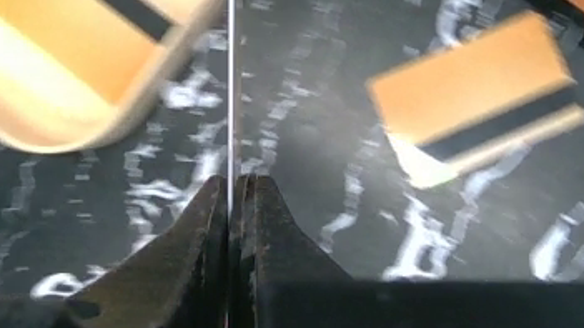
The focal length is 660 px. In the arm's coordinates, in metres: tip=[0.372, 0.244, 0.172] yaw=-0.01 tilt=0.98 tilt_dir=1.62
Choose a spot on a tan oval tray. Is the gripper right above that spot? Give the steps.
Tan oval tray: at (12, 40)
Where the gripper would land: (275, 183)
Offset right in the picture: about -0.124 m
Offset up in the picture: about 0.067 m
Picture right, in the arm's axes = (cos(yaw), sin(yaw)) = (cos(-0.01), sin(-0.01)) = (1.000, -0.010)
Picture up, in the arm's axes = (-sin(yaw), cos(yaw)) = (0.010, 1.000)
Move = offset right * picture right + offset up * picture up = -0.124 * (1.000, -0.010) + 0.067 * (0.010, 1.000) = (-0.123, 0.068) m
Target = tip + move = (0.372, 0.244) + (-0.123, 0.068) = (0.249, 0.312) m
Distance to move = sqrt((-0.123)^2 + 0.068^2) = 0.141 m
Lined up (within 0.02 m)? 0.141 >= 0.02, so no
